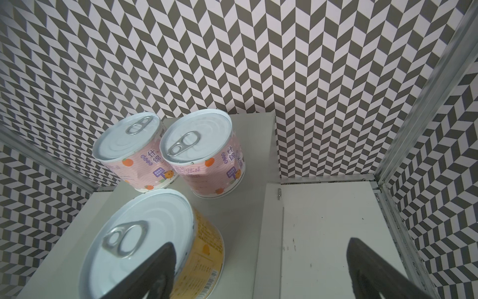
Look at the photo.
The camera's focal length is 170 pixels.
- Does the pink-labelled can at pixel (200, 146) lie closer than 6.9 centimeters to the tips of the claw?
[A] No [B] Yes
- A
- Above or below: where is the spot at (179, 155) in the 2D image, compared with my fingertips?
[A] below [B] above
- B
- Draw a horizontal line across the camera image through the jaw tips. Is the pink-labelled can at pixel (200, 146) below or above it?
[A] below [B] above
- B
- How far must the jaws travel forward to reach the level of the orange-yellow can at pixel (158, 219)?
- 25 millimeters
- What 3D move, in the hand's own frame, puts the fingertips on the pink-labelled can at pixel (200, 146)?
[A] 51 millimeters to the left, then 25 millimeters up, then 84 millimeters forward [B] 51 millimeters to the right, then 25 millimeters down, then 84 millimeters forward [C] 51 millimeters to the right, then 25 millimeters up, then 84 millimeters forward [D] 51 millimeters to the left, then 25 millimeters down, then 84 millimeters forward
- A
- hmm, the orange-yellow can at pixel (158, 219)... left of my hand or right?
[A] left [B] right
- A
